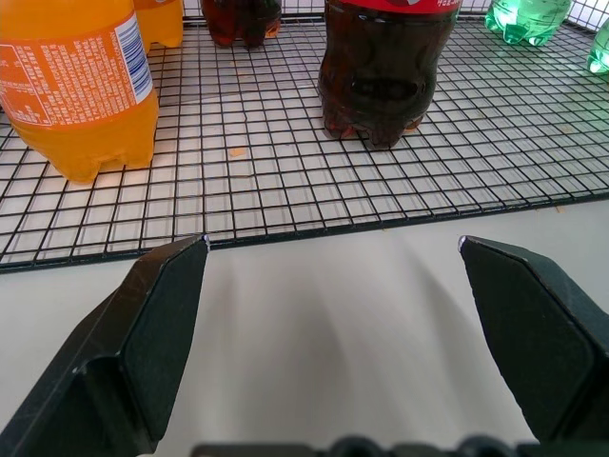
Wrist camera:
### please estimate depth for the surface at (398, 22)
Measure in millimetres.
169 mm

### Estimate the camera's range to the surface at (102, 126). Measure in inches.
7 in

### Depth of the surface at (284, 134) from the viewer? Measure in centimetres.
22 cm

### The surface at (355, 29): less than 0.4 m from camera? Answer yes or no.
yes

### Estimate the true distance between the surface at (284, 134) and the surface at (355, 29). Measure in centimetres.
7 cm

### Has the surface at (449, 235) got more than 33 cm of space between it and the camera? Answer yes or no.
no

